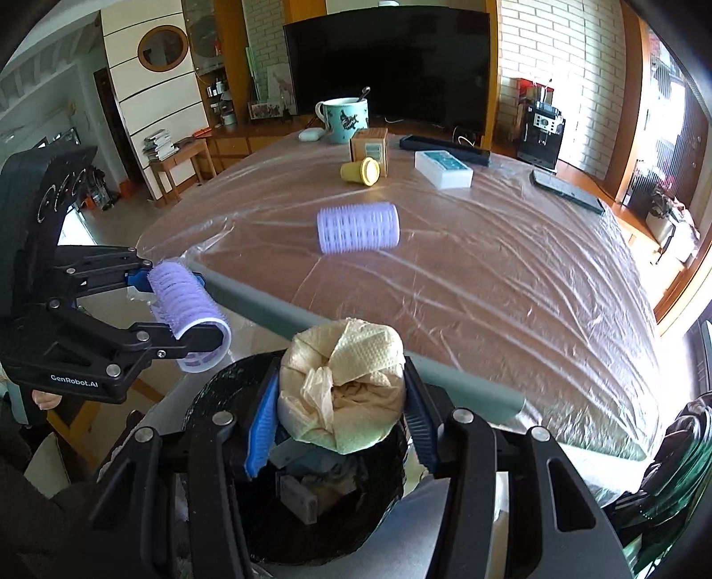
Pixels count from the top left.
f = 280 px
The real width of the lilac hair roller @ (367, 226) is roughly 4.2 cm.
From the viewpoint of this photo, the lilac hair roller @ (367, 226) is 22.9 cm away.
In real life, the lilac hair roller @ (367, 226) is about 6.9 cm long.
The box @ (367, 141) lies at roughly 31.0 cm from the camera.
The camera sees the cup @ (342, 117) at a depth of 40.7 cm.
